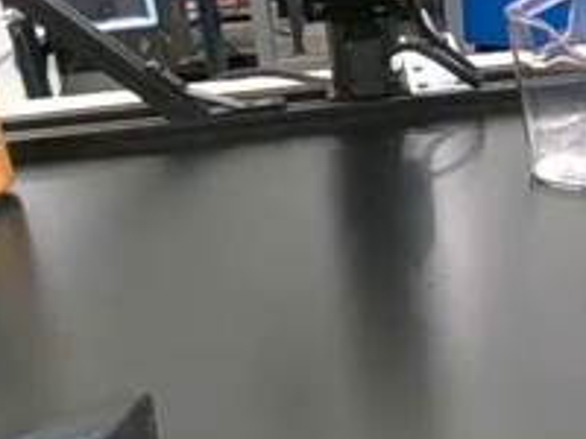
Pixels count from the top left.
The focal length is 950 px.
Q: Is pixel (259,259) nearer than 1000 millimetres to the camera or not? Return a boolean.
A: true
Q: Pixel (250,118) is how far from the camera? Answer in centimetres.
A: 77.7 centimetres
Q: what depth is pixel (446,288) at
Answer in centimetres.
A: 49.2 centimetres
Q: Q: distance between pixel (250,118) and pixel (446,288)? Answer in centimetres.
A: 32.9 centimetres
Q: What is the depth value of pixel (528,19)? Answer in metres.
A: 0.621 metres
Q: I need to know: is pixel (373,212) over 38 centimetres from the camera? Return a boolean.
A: true
